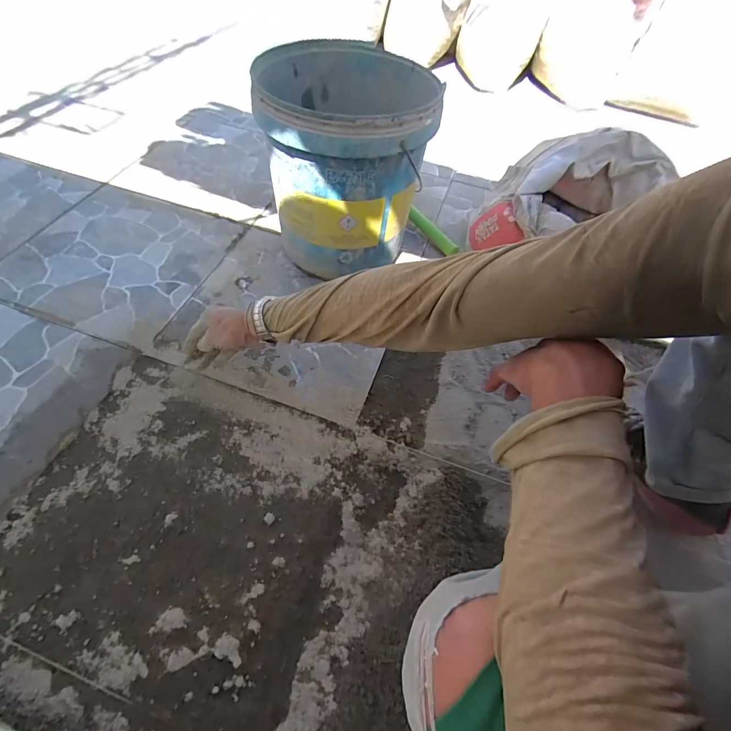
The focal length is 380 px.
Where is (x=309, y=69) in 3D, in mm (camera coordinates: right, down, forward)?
(-106, -548, 706)

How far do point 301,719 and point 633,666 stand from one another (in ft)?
1.40

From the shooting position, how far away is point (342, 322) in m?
0.44

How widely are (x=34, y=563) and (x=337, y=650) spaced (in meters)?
0.42

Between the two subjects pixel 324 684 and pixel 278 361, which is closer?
pixel 324 684

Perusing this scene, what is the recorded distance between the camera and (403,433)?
0.63 m

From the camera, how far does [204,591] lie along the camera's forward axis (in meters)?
0.48

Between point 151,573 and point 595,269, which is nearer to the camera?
point 595,269

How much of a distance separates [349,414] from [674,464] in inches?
18.19

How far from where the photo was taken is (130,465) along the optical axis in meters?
0.56

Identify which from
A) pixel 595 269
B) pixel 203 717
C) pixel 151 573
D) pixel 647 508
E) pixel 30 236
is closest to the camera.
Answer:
pixel 595 269

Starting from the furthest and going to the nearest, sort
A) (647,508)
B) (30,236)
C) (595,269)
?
(30,236)
(647,508)
(595,269)

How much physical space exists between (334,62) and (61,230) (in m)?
0.68

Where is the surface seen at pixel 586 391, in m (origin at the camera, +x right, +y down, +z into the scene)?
(0.155, 0.019, 0.270)

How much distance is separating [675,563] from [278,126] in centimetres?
89.0

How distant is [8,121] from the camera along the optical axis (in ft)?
3.36

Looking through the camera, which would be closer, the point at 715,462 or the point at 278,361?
the point at 715,462

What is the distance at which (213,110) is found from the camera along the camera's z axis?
1.16 m

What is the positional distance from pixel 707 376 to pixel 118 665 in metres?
0.76

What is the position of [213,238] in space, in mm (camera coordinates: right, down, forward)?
(-350, -290, 851)

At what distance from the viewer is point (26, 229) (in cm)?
81.3

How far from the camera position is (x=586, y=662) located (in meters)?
0.18

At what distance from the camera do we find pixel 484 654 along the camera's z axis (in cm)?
23.1
